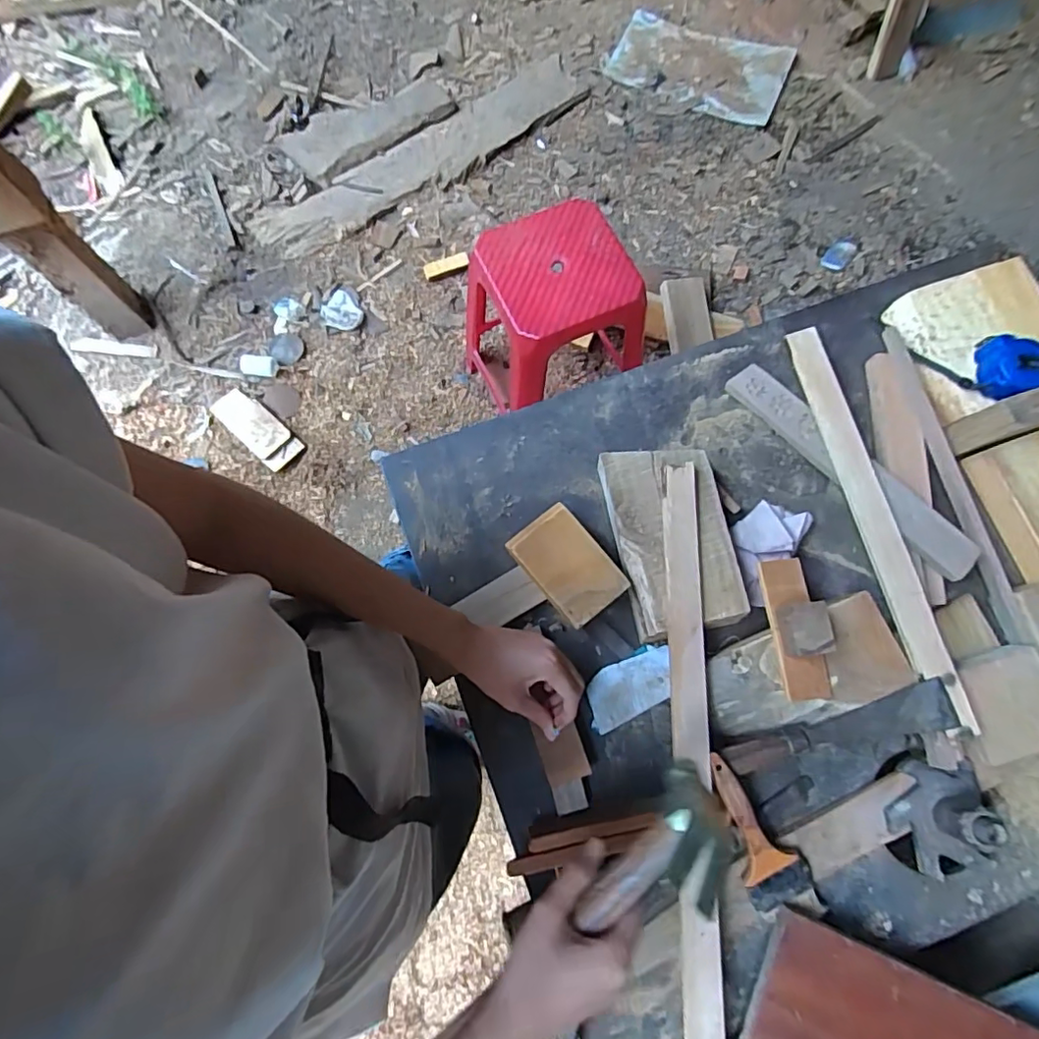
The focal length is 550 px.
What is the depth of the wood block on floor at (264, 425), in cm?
142.8
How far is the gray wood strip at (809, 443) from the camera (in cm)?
59.6
